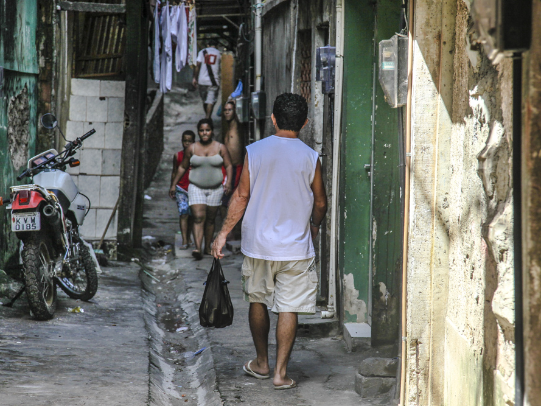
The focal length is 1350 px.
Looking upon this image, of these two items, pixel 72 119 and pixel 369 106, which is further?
pixel 72 119

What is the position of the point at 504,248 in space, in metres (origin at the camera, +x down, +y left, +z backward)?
(0.16, -0.82, -4.72)

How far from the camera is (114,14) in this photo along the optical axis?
2014 centimetres

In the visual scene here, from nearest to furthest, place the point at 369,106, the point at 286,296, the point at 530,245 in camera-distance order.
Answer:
the point at 530,245, the point at 286,296, the point at 369,106

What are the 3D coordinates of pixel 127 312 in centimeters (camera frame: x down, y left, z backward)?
(103, 134, -1265)

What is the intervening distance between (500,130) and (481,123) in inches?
22.6

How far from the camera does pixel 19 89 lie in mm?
15386

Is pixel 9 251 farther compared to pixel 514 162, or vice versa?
pixel 9 251

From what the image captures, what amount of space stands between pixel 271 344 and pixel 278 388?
2149 mm

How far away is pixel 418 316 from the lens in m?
6.80

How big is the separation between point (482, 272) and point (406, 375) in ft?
5.23

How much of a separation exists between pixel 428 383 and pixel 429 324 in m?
0.30

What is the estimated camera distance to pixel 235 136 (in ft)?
69.3

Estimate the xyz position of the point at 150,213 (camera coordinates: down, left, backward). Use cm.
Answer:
(19, 221, -2485)

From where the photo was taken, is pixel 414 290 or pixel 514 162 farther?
pixel 414 290

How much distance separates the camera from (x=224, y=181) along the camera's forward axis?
1891 cm

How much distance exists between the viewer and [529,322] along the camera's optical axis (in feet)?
13.9

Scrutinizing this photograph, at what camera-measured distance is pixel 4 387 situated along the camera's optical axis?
782 centimetres

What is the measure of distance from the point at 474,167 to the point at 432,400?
1482mm

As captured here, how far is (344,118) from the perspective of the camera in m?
10.6

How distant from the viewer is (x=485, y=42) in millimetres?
4241

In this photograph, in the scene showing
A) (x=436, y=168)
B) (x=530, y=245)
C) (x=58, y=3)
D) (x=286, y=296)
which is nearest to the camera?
(x=530, y=245)

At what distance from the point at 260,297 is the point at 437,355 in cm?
210
